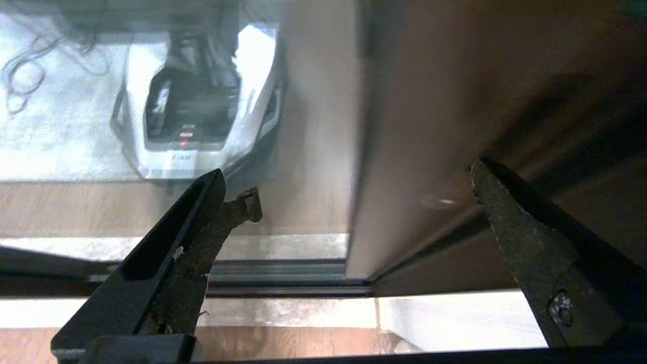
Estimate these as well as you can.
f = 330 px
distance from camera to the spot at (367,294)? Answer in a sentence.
The spot at (367,294) lies at roughly 1068 mm from the camera.
